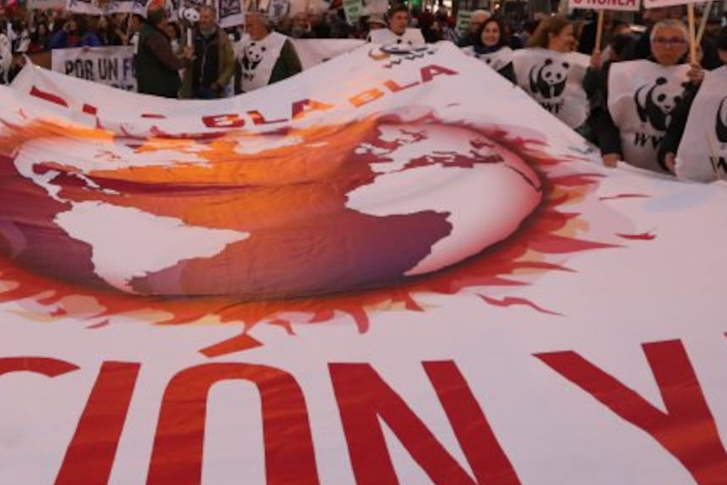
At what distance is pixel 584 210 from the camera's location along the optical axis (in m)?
4.26

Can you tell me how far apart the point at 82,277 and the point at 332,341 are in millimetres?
1142

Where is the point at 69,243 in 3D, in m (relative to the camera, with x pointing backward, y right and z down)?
(-4.03, -1.32, 0.01)

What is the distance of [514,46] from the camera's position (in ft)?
69.1

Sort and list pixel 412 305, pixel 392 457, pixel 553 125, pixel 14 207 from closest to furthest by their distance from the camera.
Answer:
1. pixel 392 457
2. pixel 412 305
3. pixel 14 207
4. pixel 553 125

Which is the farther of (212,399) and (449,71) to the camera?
(449,71)

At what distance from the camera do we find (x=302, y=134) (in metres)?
6.20

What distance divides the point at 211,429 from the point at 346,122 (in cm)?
385

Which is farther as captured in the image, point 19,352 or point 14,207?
point 14,207

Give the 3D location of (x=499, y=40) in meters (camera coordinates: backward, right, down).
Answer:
(-9.95, 1.42, -2.15)

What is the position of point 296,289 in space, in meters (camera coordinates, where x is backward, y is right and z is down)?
(-3.67, -0.27, 0.18)

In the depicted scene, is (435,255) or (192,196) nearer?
(435,255)

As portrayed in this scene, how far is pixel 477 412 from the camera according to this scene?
9.16ft

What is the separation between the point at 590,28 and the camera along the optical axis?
12.7m

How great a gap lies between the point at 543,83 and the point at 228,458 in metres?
6.23

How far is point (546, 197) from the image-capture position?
449 centimetres

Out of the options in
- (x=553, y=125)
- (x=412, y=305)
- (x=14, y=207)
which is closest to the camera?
(x=412, y=305)

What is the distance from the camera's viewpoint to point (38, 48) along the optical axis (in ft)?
70.3

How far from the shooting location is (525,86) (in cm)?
821

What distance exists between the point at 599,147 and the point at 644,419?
140 inches

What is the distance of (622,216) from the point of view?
4.12 metres

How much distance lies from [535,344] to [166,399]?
120cm

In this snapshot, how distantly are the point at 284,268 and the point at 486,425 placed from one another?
139cm
